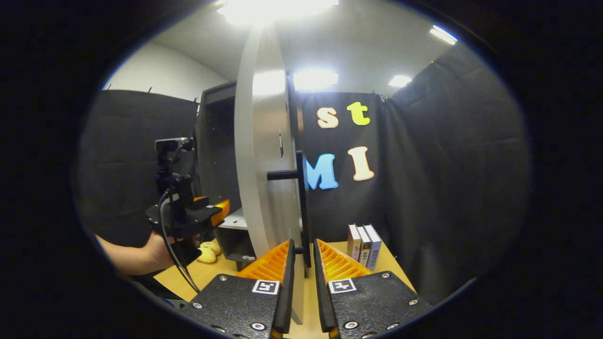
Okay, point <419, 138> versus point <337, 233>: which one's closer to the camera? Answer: point <419, 138>
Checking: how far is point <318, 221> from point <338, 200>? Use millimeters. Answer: 227 millimetres
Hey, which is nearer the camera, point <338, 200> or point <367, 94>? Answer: point <338, 200>
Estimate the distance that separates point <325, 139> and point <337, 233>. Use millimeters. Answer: 823 millimetres
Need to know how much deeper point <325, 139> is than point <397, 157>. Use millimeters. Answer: 235 millimetres
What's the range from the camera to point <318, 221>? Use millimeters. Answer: 1000 millimetres
